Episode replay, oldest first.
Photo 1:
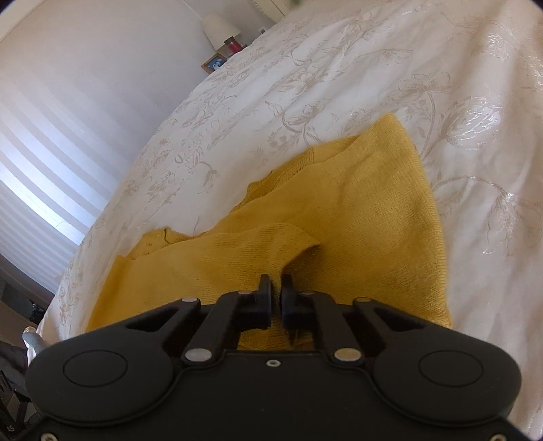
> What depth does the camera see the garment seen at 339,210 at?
approx. 16.0 cm
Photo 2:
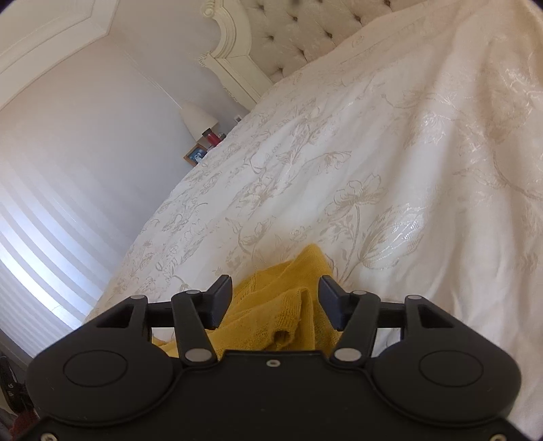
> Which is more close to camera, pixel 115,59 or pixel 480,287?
pixel 480,287
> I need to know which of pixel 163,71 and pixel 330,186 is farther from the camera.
pixel 163,71
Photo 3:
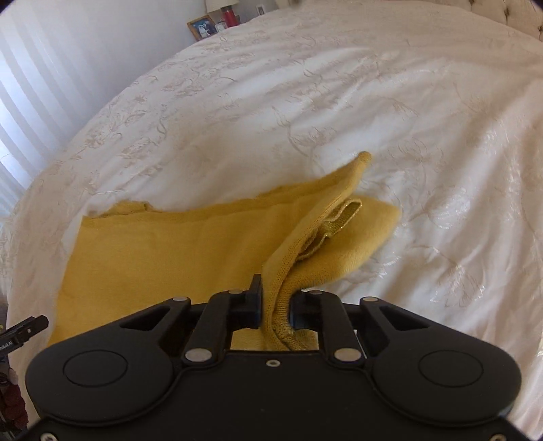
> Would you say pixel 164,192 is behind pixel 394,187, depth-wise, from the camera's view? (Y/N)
Y
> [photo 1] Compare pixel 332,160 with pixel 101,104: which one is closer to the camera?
pixel 332,160
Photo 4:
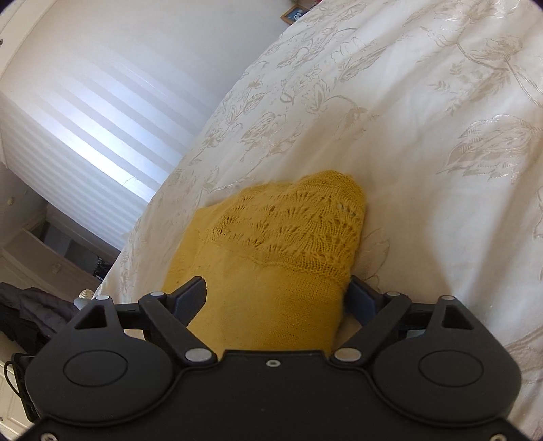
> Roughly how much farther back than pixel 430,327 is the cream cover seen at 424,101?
approx. 8.8 cm
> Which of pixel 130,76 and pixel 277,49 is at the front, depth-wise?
pixel 277,49
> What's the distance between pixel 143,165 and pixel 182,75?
approx. 56.9 cm
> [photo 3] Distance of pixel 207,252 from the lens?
approx. 25.1 cm
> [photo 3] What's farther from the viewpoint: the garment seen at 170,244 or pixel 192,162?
pixel 192,162
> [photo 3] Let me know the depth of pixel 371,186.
approx. 25.4 cm
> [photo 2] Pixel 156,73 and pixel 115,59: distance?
approx. 40.5 cm
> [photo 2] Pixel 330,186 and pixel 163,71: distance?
approx. 188.8 cm
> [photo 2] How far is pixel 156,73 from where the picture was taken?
approx. 156.1 cm
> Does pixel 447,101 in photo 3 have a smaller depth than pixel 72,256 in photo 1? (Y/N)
Y
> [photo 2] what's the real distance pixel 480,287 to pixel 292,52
approx. 126.8 cm
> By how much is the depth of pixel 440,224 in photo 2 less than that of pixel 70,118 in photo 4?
86.0 cm
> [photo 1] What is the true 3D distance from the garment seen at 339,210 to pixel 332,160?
approx. 5.4 cm
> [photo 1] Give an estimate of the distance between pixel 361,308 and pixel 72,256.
approx. 181.7 cm
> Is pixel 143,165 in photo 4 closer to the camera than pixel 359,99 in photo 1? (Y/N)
N
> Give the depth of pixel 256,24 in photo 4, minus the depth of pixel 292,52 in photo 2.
18.4 cm
